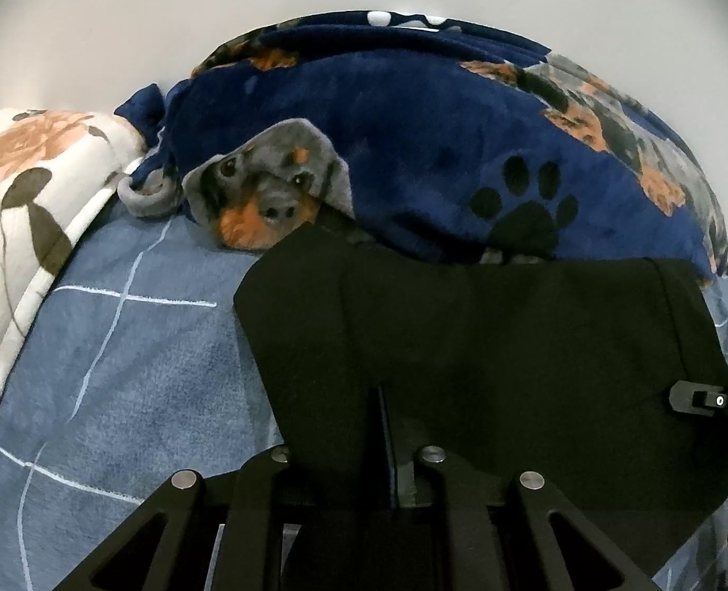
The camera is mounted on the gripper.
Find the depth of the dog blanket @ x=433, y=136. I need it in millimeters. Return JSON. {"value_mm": 168}
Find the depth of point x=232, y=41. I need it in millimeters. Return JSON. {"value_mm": 225}
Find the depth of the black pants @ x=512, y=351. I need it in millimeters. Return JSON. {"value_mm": 138}
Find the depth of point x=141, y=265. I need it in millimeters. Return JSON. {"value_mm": 180}
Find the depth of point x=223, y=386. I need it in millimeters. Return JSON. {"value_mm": 137}
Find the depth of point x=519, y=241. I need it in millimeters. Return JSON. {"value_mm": 191}
